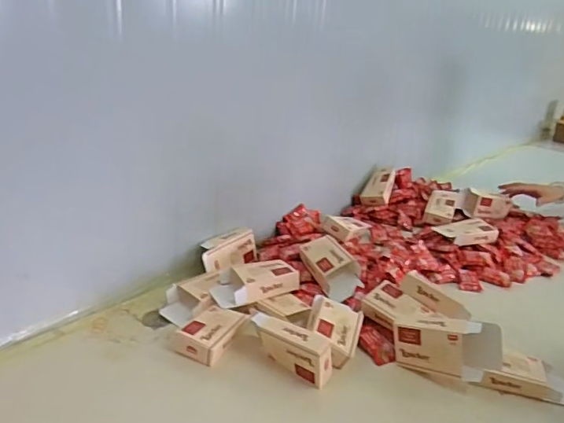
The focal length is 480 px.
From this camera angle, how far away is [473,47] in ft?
5.821

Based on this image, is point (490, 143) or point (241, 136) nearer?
point (241, 136)

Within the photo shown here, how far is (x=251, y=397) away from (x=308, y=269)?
0.336 m

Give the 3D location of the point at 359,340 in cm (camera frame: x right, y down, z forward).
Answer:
(12.3, 20.5, 76.0)

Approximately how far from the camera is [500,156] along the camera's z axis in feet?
7.161

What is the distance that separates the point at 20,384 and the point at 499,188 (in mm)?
1236

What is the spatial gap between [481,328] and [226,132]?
581mm

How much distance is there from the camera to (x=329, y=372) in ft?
2.223

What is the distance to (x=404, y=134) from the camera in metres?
1.522

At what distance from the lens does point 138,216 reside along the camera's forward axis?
2.836ft

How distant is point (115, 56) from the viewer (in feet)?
2.574

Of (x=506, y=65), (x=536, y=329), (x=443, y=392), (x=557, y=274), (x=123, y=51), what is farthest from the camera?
(x=506, y=65)

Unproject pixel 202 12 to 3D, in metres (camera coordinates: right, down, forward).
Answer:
(-0.139, -0.349, 0.836)

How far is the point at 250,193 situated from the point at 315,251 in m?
0.200

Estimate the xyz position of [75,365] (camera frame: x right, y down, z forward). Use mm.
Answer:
(-297, 221, 686)

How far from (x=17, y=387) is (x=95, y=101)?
446mm

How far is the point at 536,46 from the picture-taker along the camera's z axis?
2.092 metres

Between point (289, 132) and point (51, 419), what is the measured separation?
2.434 ft

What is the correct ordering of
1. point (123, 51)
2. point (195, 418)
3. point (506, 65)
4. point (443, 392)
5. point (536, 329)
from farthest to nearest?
point (506, 65) > point (536, 329) > point (123, 51) > point (443, 392) > point (195, 418)

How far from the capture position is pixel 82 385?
651 mm

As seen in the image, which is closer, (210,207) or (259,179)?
(210,207)

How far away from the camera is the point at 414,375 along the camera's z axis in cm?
71.5

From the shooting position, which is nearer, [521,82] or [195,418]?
[195,418]
